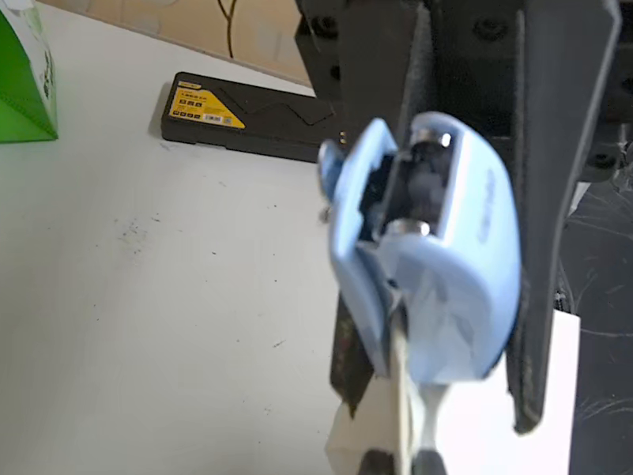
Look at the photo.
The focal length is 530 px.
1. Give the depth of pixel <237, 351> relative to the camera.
approx. 48.2 centimeters
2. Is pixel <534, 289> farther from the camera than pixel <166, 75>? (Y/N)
N
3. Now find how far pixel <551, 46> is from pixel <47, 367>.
approx. 44.5 centimeters
